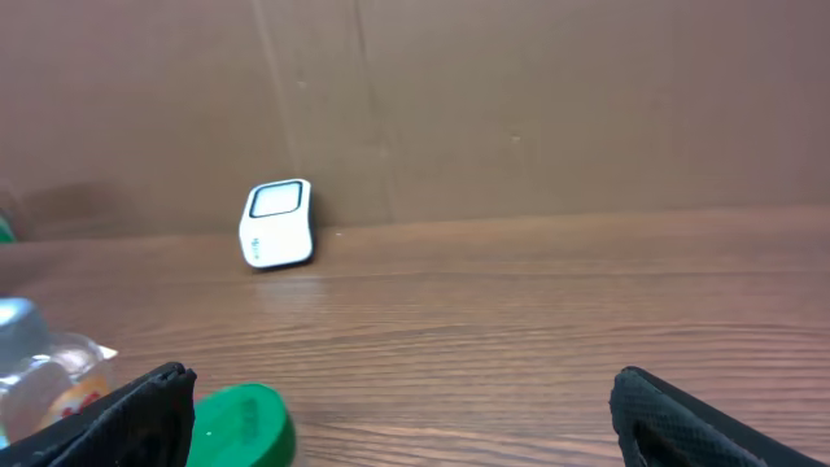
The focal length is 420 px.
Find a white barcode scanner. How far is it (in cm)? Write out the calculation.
Position in the image: (276, 223)
Edge pixels: (239, 227), (312, 221)
Size in the image = √((312 - 239)² + (227 - 221)²) = 73 px
Actual size ≈ 9.4 cm
Depth = focal length · actual size / size in the image = 420 · 9.4 / 73 = 54.1 cm
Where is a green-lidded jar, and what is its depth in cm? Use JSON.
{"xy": [240, 426], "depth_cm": 22.3}
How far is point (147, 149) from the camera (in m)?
0.691
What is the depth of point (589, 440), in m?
0.276
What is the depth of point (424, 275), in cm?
49.5
